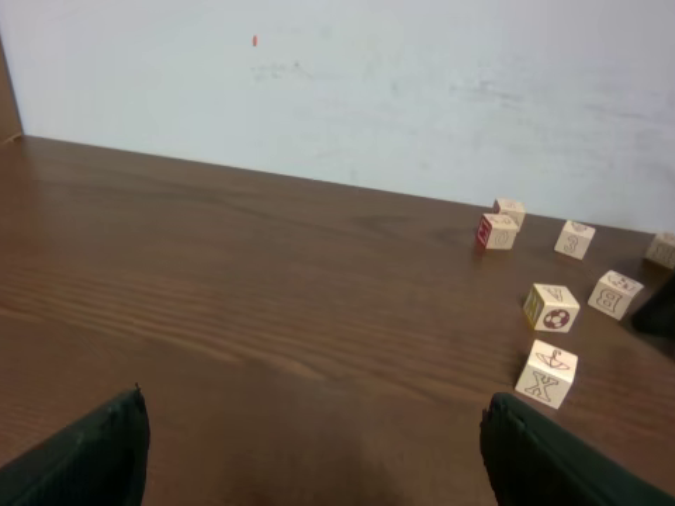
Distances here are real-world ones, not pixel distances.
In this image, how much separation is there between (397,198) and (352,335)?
0.28 meters

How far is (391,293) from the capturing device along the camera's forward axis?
422 millimetres

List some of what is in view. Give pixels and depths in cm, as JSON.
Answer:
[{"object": "white wall", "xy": [355, 85], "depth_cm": 55.0}, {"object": "red-sided block", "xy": [492, 231], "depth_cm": 49.4}]

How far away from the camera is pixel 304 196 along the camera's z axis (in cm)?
57.7

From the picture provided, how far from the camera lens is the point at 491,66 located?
519 millimetres

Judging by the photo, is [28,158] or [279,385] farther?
[28,158]

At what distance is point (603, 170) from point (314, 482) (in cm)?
50.3

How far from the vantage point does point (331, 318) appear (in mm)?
381

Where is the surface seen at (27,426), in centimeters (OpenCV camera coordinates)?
(-18.6, 10.4, 26.3)

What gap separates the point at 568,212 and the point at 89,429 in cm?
62.2

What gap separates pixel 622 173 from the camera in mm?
557

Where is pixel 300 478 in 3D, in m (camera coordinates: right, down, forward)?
(-0.021, 0.128, 0.257)

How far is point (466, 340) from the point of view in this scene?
0.38 meters

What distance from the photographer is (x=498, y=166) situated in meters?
0.57

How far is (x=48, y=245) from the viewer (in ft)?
1.40

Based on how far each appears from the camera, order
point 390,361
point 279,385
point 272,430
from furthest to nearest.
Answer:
point 390,361 > point 279,385 > point 272,430

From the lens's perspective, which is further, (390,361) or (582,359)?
(582,359)

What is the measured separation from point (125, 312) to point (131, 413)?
11.82 inches
